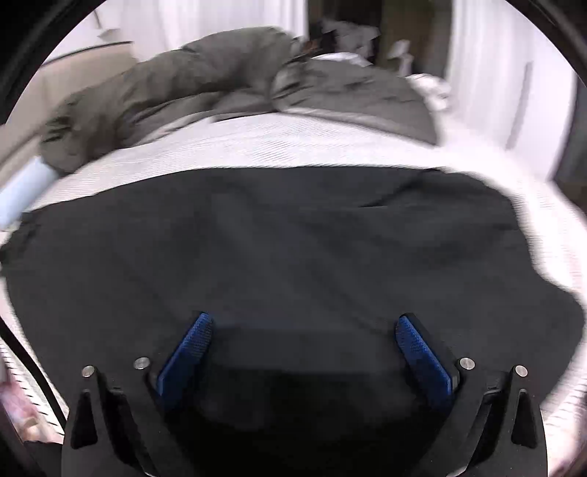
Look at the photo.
Input: how much farther is the spot at 371,106 compared to the spot at 369,151
Measure in m.
Output: 0.133 meters
Input: How far does the camera sit from the spot at 462,169 (m)?
Output: 0.350 meters
Input: How far does the camera sit from the spot at 218,91 (m)?
Output: 0.604 meters
Input: Measure how far the spot at 218,91 and the spot at 371,106 are from each other. Measure in m.
Output: 0.516 meters
Input: The spot at 387,112 — depth (m)?
Output: 0.489 meters
Input: I'd like to know which is nearer the camera: the spot at 194,85 or the spot at 306,135.
Output: The spot at 306,135
Input: What is the Euclidean distance between the spot at 387,112 and the spot at 306,135 (m)?
Output: 0.264 meters
